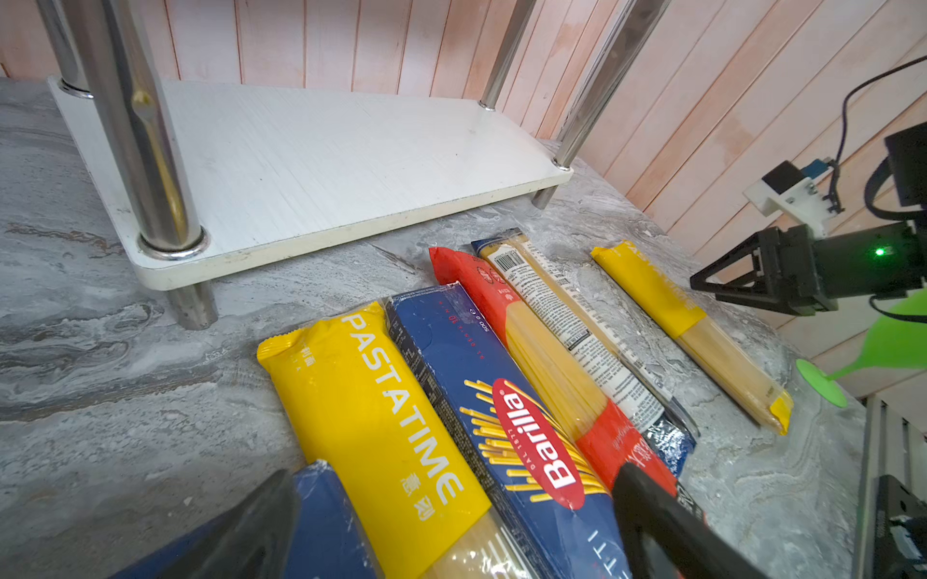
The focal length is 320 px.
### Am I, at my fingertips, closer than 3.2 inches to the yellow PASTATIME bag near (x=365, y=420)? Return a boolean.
False

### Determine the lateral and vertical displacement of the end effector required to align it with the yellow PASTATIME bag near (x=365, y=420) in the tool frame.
Left 2.0 inches; down 2.2 inches

